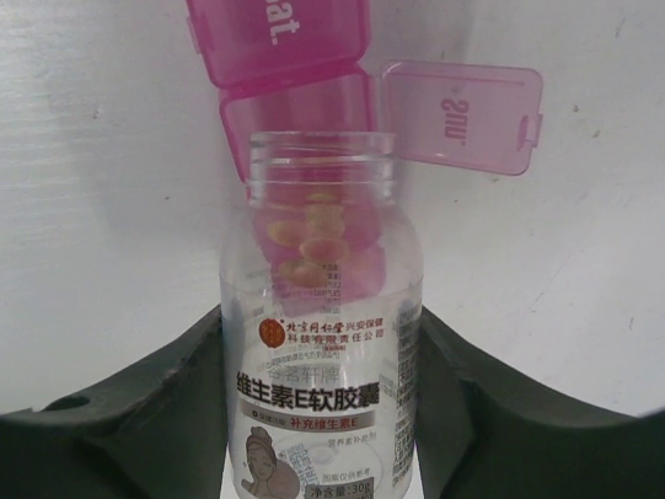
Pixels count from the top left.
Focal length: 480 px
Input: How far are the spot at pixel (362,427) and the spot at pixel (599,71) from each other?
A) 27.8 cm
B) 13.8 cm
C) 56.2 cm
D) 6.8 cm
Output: B) 13.8 cm
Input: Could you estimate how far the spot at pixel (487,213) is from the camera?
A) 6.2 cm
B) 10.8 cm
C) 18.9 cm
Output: C) 18.9 cm
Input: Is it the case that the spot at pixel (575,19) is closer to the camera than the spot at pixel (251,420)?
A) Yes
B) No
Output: B) No
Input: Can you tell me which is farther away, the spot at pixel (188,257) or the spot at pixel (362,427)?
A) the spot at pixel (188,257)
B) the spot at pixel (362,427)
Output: A) the spot at pixel (188,257)
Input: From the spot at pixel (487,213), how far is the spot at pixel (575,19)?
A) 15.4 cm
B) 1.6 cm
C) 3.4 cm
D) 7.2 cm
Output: D) 7.2 cm
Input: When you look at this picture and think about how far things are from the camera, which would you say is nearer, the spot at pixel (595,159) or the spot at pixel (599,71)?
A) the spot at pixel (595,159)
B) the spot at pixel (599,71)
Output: B) the spot at pixel (599,71)
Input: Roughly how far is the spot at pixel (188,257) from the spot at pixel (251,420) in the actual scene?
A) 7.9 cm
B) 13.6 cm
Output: A) 7.9 cm
